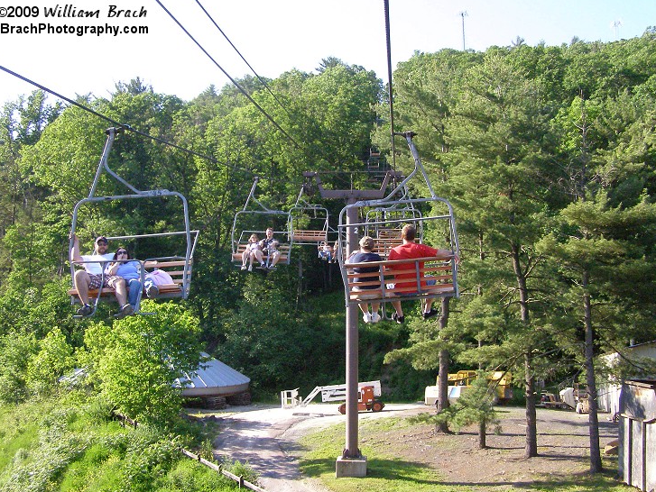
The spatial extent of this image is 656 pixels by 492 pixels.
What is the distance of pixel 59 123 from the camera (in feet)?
148

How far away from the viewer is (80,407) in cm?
2739

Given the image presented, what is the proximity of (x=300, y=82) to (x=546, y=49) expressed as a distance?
18024 millimetres

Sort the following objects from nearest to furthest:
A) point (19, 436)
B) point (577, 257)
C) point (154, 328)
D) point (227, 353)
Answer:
point (577, 257) → point (154, 328) → point (19, 436) → point (227, 353)

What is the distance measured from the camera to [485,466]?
20.2 metres

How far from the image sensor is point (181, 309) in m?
26.9

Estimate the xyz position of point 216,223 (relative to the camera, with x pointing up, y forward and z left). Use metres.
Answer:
(1.26, 43.53, 6.37)

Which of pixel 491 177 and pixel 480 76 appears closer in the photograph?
pixel 491 177

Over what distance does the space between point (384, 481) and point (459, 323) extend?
487 centimetres

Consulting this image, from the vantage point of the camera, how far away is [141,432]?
23.2 meters

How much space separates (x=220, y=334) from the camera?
1658 inches

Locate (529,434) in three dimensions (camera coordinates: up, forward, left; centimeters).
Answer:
(-505, 2041, -537)

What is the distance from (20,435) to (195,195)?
59.7 feet

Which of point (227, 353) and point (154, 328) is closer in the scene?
point (154, 328)

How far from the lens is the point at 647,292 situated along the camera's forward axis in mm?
18365

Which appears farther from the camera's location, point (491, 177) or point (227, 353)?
point (227, 353)

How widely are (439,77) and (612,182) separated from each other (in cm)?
1810

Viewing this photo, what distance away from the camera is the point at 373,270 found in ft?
37.2

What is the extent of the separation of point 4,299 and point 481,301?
27225 millimetres

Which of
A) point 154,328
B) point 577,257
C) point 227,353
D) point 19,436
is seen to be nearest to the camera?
point 577,257

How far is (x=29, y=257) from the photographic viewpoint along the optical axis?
4312 centimetres

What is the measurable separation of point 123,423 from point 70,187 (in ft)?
67.1

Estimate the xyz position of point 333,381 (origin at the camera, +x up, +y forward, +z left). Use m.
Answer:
(-6.88, 38.75, -0.27)
